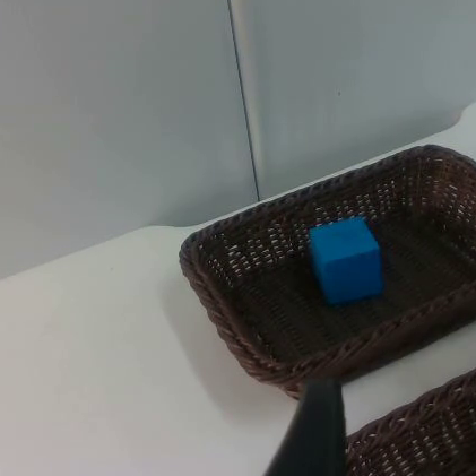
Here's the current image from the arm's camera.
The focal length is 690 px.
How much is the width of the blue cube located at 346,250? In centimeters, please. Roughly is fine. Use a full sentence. Width-wise, the blue cube located at 346,250 comes in at 5 cm.
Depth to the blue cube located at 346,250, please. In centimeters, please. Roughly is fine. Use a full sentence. The range from the camera to the blue cube located at 346,250 is 57 cm.
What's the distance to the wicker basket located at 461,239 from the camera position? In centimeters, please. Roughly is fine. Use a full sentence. The wicker basket located at 461,239 appears at a camera distance of 65 cm.
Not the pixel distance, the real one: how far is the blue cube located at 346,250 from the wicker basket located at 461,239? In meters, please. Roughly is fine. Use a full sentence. The Euclidean distance from the blue cube located at 346,250 to the wicker basket located at 461,239 measures 0.14 m.
